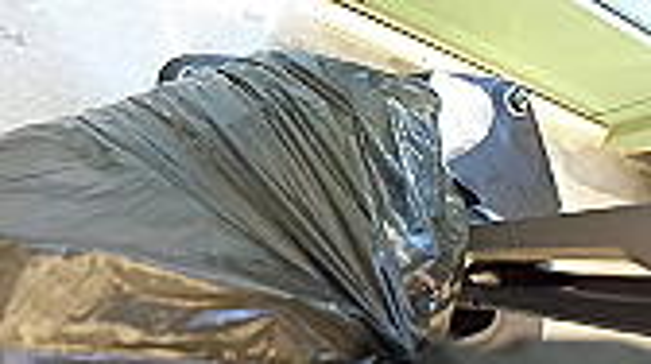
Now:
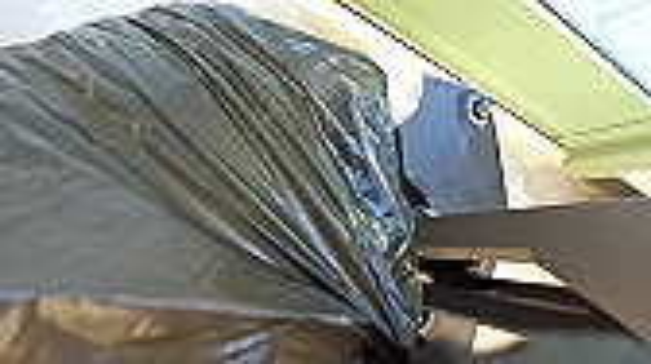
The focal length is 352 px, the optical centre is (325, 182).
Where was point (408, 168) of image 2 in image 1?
[451, 168]
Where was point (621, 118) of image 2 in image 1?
out of view
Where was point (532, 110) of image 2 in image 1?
[565, 91]
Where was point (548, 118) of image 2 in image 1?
[583, 97]
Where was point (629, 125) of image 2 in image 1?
out of view
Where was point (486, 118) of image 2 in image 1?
[525, 108]
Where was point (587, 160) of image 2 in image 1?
[631, 134]
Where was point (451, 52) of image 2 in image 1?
[475, 44]
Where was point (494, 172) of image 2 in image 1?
[539, 162]
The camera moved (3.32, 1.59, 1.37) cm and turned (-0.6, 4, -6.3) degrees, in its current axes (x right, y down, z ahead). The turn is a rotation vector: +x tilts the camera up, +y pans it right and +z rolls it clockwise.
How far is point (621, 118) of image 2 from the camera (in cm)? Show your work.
Match in image 1: out of view, so can't triangulate
Depth by eye ~ 108.3 cm
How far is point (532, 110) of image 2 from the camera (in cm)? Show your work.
Match in image 1: (565, 91)
Lens distortion: small
Without the rotation = (565, 91) rotated by (0.6, -4, 6.3) degrees = (539, 116)
Disparity in x = 539 - 532 = 7 px, too small to triangulate
Depth by eye ~ 113.2 cm
